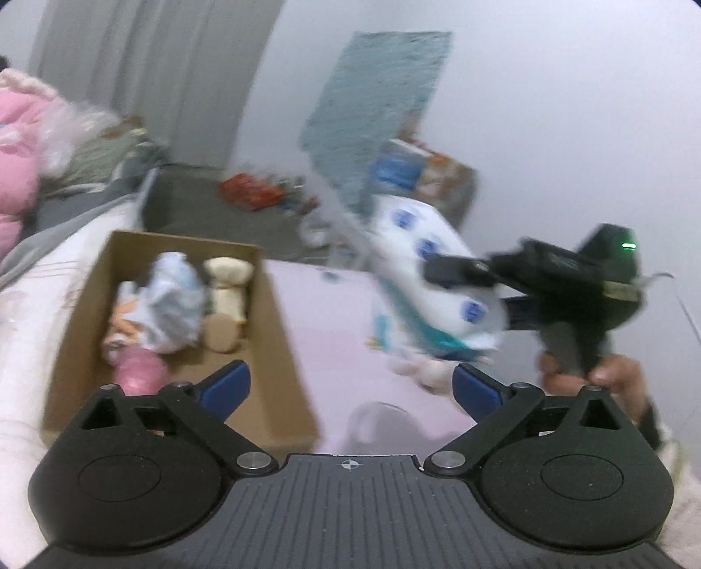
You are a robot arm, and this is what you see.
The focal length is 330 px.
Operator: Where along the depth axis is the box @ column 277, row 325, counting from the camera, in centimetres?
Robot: About 34.2 centimetres.
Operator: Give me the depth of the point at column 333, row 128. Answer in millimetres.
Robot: About 2133 millimetres.
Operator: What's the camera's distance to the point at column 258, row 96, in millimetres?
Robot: About 2223 millimetres.
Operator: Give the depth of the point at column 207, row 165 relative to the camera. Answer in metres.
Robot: About 2.519 metres.
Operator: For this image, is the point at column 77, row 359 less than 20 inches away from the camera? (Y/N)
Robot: Y.
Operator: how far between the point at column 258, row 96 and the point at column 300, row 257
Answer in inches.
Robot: About 59.3 inches.
